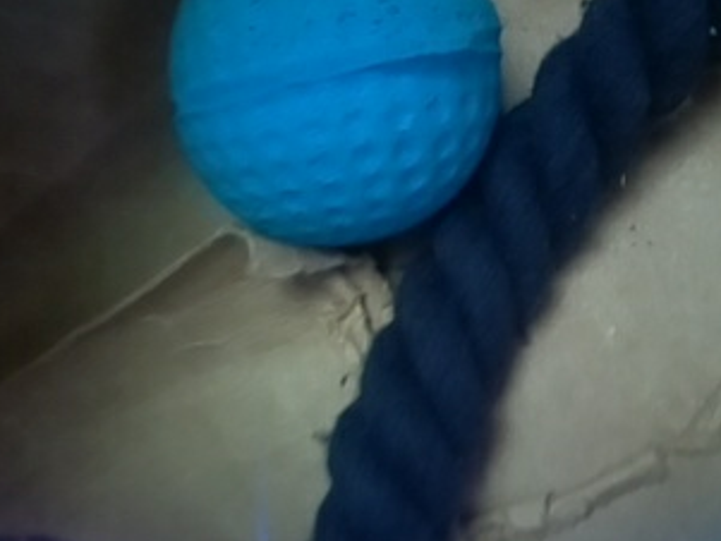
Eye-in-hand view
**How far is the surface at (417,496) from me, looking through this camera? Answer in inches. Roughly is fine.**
4 in

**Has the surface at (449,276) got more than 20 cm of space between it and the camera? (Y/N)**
N

